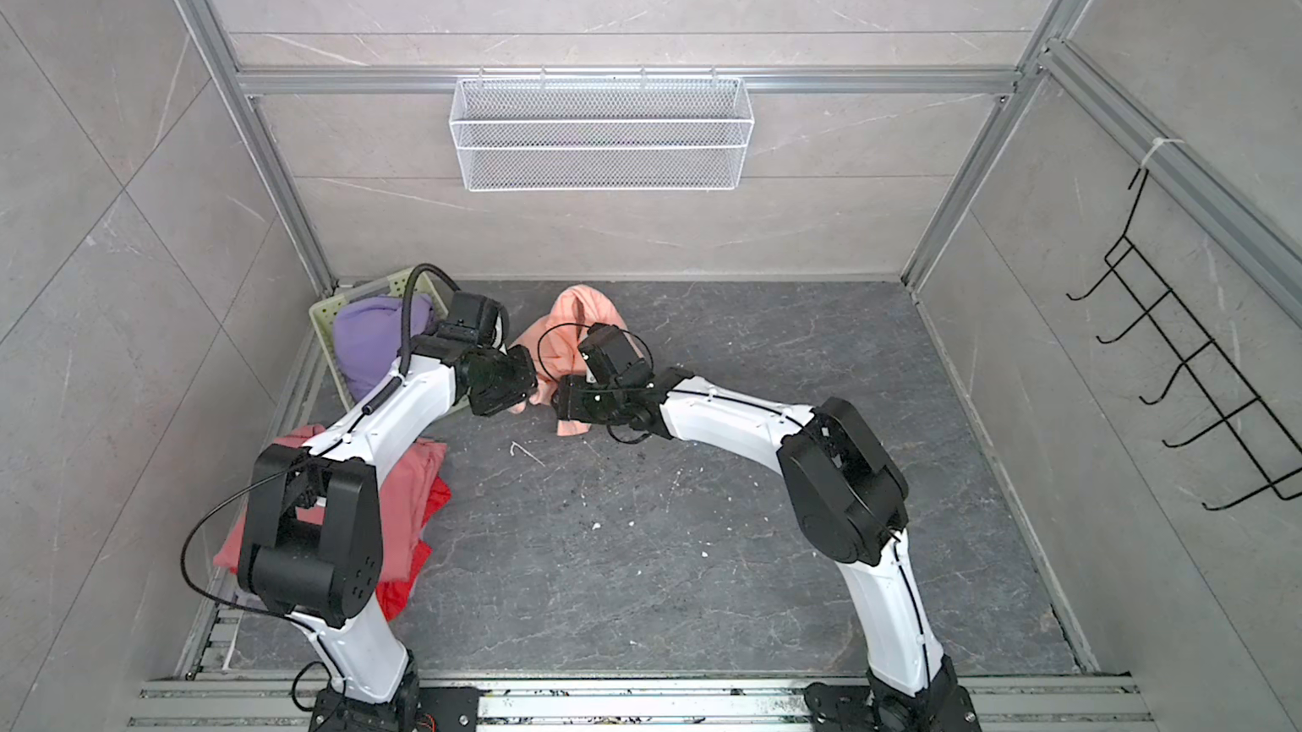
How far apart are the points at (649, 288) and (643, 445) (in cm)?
35.1
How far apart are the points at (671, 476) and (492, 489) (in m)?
0.279
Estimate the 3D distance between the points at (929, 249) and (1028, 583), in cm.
60.8
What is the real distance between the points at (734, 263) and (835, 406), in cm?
68.4
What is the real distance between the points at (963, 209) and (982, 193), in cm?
3.8
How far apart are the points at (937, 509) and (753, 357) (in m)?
0.369
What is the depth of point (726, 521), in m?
0.918
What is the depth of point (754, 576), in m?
0.867
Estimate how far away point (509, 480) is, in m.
0.958
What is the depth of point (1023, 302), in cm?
97.8
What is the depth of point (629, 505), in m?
0.932
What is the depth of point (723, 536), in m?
0.899
